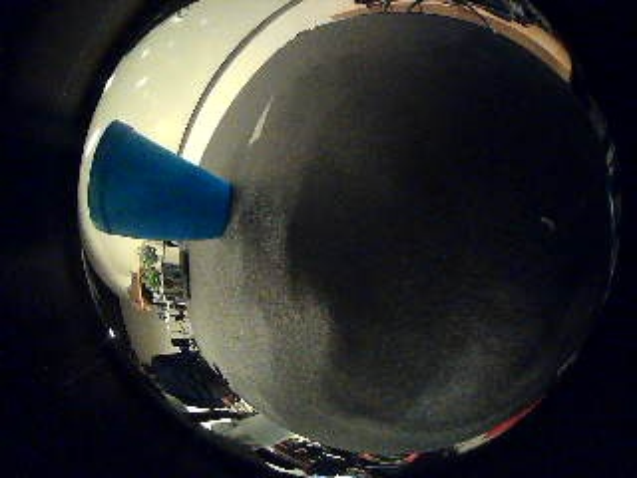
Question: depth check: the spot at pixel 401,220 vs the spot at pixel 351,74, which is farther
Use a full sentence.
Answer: Comparing how far the spot at pixel 401,220 and the spot at pixel 351,74 are from the camera, the farther is the spot at pixel 351,74.

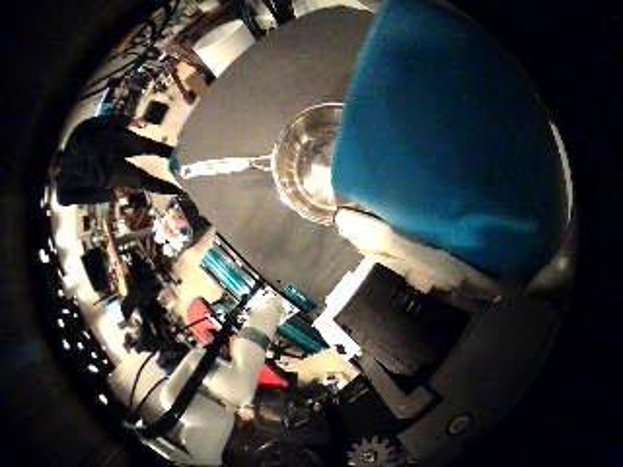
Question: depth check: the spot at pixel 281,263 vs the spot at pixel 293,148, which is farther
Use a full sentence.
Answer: Comparing how far the spot at pixel 281,263 and the spot at pixel 293,148 are from the camera, the farther is the spot at pixel 281,263.

